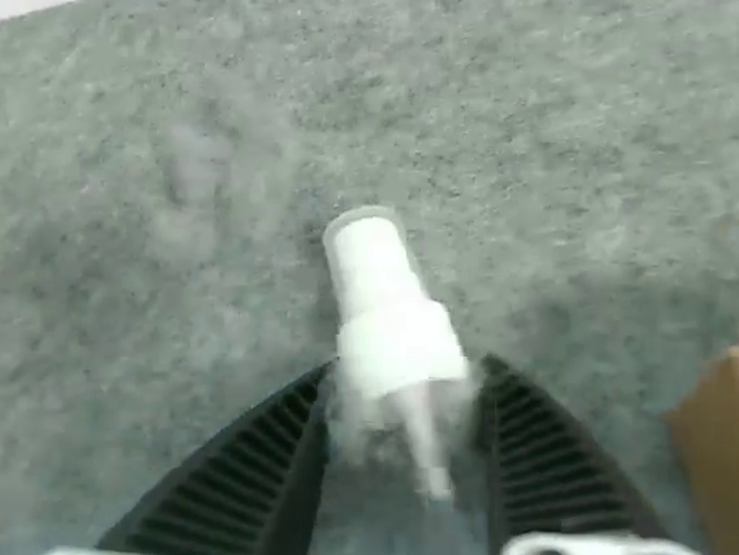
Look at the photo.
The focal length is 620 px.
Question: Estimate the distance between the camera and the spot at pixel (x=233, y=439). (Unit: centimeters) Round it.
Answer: 10

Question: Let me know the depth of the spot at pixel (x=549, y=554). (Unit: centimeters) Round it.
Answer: 8

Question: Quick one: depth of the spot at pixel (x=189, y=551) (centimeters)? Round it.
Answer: 8

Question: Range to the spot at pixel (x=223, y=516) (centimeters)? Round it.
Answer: 9

